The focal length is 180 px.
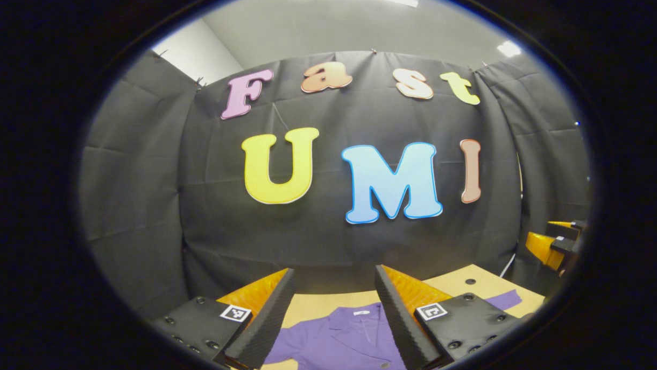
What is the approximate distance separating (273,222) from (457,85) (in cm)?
133.2

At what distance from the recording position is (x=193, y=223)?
2.393 ft

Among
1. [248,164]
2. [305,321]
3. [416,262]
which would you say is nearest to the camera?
[305,321]

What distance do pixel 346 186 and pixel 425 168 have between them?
13.48 inches

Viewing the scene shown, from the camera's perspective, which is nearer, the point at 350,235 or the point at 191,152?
the point at 350,235

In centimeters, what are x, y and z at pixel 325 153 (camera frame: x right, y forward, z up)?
(-1.2, 69.7, 14.6)

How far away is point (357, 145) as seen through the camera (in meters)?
0.679

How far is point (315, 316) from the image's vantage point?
1.499 ft

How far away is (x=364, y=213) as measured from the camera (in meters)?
0.641

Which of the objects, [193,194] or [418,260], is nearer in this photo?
[418,260]

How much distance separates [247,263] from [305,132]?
0.752 m

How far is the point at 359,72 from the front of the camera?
0.731m

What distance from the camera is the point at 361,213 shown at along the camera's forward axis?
642mm

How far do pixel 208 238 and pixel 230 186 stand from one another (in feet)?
1.165

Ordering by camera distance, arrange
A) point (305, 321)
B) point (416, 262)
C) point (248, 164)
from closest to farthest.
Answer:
point (305, 321)
point (416, 262)
point (248, 164)

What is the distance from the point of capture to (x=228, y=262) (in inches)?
27.44

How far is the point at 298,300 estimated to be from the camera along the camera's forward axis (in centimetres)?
57.3

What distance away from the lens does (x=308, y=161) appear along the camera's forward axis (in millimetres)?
707

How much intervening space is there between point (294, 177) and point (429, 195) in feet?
1.868

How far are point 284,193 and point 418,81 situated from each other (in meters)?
0.955

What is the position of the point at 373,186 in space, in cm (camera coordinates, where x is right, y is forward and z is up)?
(17.3, 64.3, -0.6)

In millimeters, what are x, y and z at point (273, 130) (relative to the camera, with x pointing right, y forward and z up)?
(-263, 760, 297)

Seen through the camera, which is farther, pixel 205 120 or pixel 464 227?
pixel 205 120
